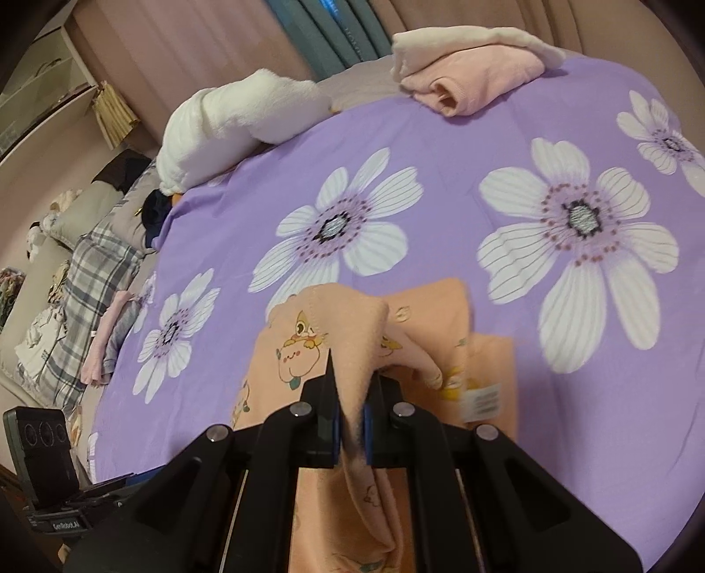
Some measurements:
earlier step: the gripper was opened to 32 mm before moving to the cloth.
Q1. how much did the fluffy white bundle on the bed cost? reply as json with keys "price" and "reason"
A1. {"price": null, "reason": "can't tell the price from a photo"}

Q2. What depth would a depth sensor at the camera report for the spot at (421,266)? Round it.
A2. About 24cm from the camera.

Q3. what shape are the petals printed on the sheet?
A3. they're long, rounded ovals.

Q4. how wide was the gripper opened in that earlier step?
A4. 32 mm

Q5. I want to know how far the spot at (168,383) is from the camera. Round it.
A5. Estimated at 31cm.

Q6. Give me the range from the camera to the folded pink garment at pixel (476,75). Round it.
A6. 25cm from the camera.

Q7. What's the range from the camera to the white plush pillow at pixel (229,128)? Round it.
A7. Approximately 40cm.

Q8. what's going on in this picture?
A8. a black two-jaw gripper is at a piece of peach cloth with cartoon prints, on a bed with a purple floral sheet and other soft items around it.

